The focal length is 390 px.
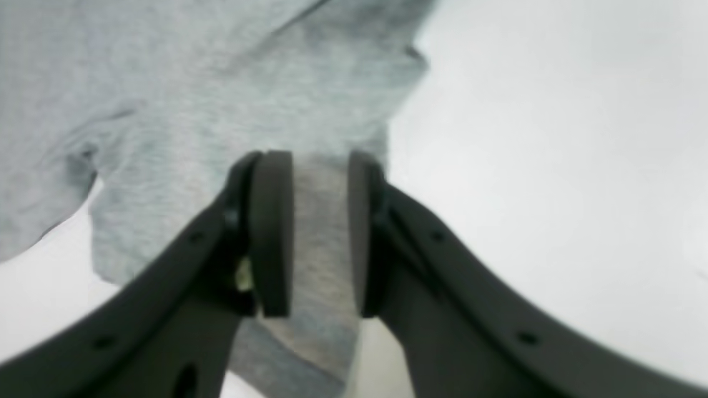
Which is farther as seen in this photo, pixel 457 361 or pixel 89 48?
pixel 89 48

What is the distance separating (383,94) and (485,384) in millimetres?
119

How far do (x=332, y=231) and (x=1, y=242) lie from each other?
0.281 meters

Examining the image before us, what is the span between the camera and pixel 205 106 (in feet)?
0.630

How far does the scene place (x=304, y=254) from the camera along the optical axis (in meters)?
0.158

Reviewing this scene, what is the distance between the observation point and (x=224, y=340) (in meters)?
0.084

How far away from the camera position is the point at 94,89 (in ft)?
0.767

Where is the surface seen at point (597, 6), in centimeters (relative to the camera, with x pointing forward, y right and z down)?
(13.1, 7.7, -6.1)

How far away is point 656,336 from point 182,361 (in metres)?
0.125

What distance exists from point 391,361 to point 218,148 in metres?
0.122

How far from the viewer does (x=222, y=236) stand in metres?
0.081

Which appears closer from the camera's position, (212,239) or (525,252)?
(212,239)

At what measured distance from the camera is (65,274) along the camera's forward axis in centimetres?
23.6

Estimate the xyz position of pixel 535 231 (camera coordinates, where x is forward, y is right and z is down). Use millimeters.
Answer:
(133, 58, 10)

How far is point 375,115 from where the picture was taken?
0.513 feet

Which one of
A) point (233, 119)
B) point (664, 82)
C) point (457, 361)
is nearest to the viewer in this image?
point (457, 361)

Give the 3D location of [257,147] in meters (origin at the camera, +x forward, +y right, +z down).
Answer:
(0.176, -0.045, -0.024)

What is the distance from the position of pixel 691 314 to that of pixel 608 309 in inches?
0.74

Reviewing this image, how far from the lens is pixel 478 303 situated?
64mm

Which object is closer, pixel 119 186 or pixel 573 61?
pixel 573 61

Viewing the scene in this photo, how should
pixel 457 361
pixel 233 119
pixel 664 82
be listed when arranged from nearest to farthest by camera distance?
1. pixel 457 361
2. pixel 664 82
3. pixel 233 119

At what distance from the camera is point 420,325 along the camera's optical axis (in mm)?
78
